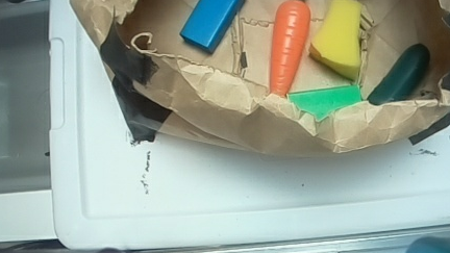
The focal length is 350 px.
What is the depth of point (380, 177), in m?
0.286
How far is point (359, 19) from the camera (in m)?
0.272
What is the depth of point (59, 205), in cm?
28.9
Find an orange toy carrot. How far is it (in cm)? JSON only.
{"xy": [290, 31], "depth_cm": 28.0}
